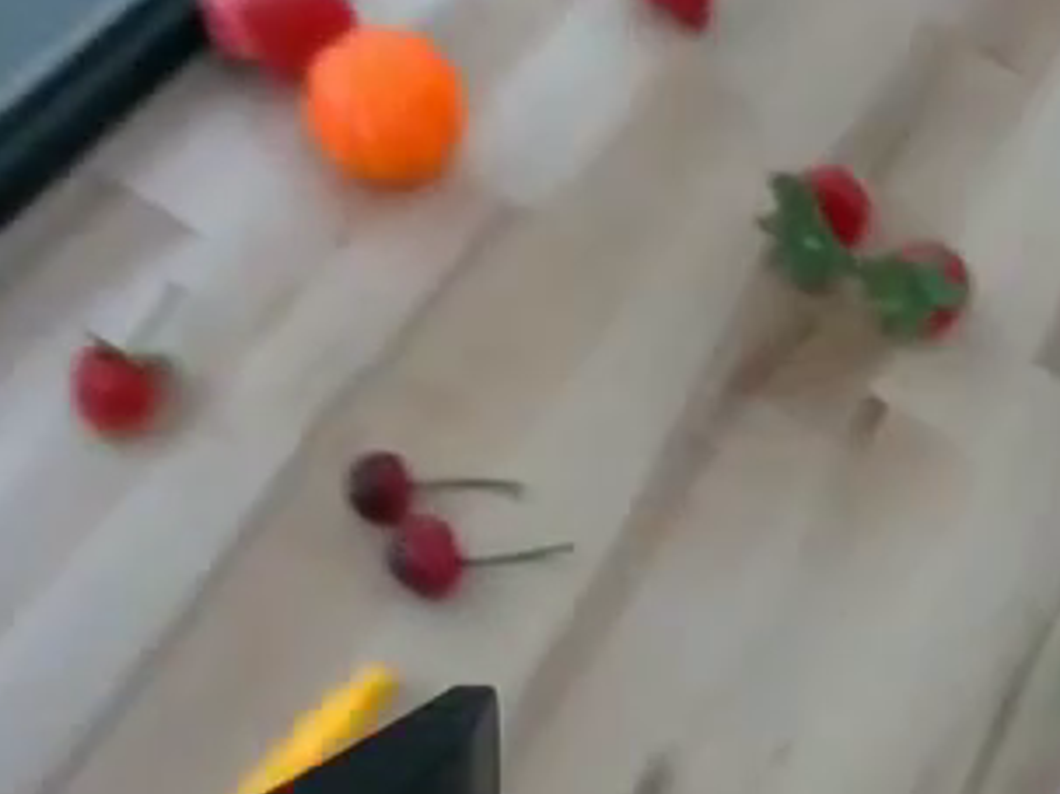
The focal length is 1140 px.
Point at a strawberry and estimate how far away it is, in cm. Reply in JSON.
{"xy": [914, 281], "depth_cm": 37.6}
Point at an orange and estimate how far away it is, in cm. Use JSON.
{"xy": [386, 103], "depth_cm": 37.2}
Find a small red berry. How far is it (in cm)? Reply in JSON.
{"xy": [425, 557], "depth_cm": 32.5}
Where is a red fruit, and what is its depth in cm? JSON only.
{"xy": [278, 8], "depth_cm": 38.1}
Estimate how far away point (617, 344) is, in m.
0.382
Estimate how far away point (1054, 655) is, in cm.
35.6
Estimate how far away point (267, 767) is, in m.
0.306
